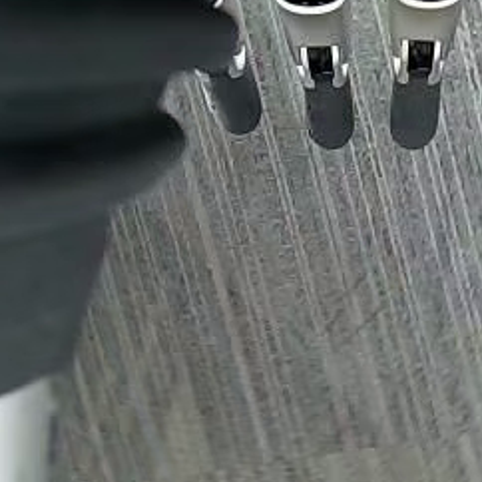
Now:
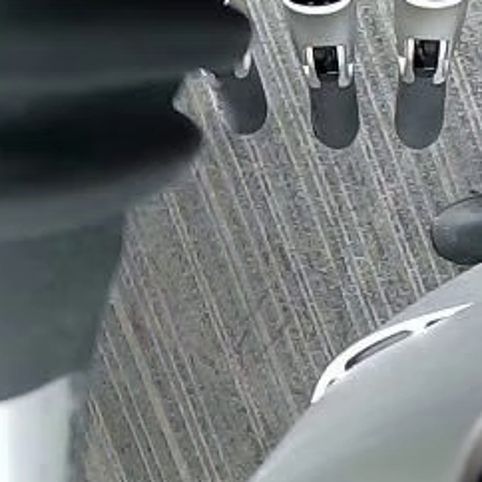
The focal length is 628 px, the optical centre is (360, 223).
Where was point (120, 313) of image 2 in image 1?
[217, 278]
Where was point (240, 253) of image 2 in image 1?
[342, 232]
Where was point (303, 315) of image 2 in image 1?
[399, 301]
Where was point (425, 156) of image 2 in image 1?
out of view
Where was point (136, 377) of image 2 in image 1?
[225, 342]
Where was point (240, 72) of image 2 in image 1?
on the gripper
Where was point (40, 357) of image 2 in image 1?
on the gripper
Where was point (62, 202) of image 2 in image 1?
on the gripper
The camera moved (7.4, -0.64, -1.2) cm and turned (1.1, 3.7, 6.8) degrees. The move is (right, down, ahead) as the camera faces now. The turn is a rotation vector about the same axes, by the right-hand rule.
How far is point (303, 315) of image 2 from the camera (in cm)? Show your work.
In image 1: (399, 301)
Lens distortion: small
Corrected for the turn = (399, 301) rotated by (-1.1, -3.7, -6.8) degrees = (368, 310)
Shift in x = 368 − 303 = 65 px
Pixels from centre = 368 − 360 = 8 px
Depth = (focal length × move right − pixels from centre × move ahead) / shift = (628 × 7.4 − 8 × (-1.2)) / 65 = (4647.2 − (-9.6)) / 65 = 4656.8 / 65 = 71.6 cm
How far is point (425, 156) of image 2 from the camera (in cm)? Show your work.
In image 1: out of view, so can't triangulate
Depth ≈ 66.8 cm
